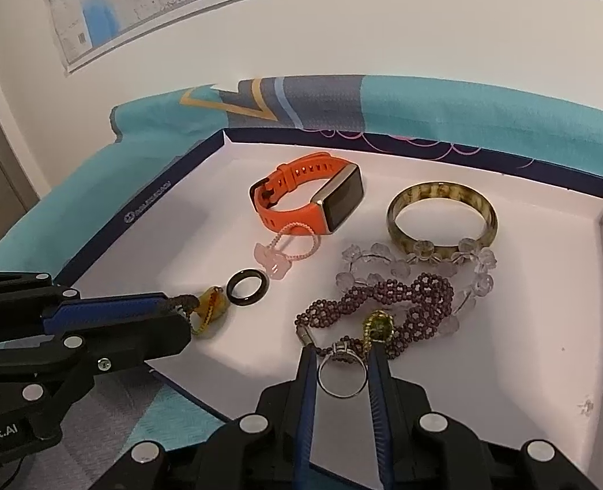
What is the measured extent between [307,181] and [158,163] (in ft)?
0.659

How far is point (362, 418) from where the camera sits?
121 mm

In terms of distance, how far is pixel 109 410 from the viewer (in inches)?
5.81

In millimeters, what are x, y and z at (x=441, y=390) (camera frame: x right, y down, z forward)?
(54, 56, 120)

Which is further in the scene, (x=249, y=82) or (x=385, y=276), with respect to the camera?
(x=249, y=82)

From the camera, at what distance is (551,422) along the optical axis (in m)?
0.096

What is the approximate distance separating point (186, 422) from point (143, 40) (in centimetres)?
47.2

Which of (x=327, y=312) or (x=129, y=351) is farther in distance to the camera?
(x=327, y=312)

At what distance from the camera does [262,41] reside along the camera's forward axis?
31.6 cm

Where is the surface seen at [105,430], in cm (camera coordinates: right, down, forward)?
(-10.2, 8.9, 13.9)

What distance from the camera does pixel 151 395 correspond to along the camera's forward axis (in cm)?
15.0

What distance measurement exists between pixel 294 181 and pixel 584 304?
0.191 meters

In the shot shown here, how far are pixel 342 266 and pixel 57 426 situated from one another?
0.481 ft

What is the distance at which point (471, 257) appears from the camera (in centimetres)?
15.3

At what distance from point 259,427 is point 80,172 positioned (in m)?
0.487

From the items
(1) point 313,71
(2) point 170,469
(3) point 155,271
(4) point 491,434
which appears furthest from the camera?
(1) point 313,71

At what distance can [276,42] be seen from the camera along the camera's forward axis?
30.8 centimetres

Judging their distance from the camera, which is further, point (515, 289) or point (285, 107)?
point (285, 107)

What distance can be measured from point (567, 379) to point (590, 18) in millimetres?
242

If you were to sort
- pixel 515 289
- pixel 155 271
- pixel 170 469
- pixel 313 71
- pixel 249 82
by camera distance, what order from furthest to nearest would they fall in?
pixel 249 82 > pixel 313 71 > pixel 155 271 > pixel 515 289 > pixel 170 469

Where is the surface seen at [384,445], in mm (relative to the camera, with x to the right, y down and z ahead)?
(19, 47, 71)

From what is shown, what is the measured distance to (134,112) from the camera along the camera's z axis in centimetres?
46.0

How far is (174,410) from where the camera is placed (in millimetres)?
141
